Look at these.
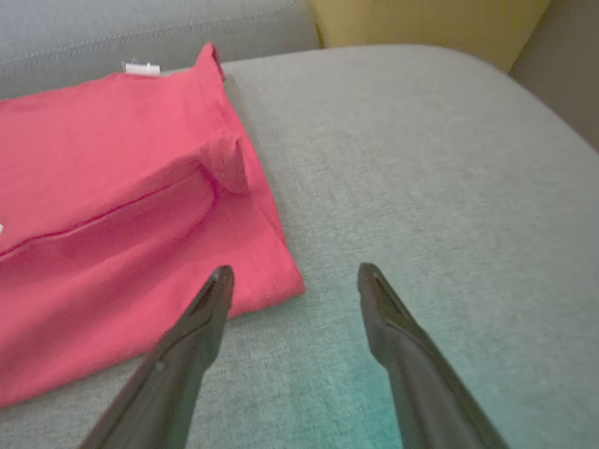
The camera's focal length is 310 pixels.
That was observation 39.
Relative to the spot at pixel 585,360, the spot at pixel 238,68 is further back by 5.5 inches.
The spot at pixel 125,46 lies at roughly 15.0 inches from the camera.
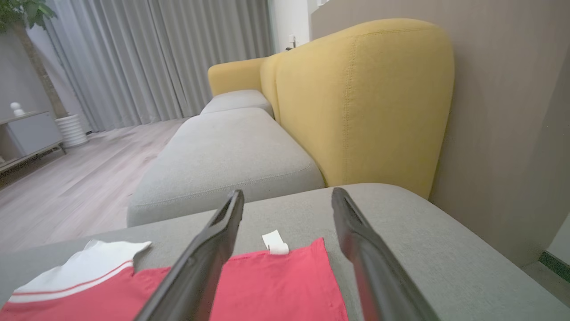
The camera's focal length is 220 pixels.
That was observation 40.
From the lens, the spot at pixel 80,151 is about 93.3 inches away.
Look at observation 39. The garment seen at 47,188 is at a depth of 6.6 inches.
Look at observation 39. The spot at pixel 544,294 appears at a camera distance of 6.1 inches.
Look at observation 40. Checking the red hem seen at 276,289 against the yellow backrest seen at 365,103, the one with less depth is the red hem.
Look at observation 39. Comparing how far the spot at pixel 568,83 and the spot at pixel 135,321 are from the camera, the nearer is the spot at pixel 135,321.
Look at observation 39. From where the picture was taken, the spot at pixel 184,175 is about 5.3 inches away.
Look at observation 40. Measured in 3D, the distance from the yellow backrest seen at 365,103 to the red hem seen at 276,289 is 17.1 inches.
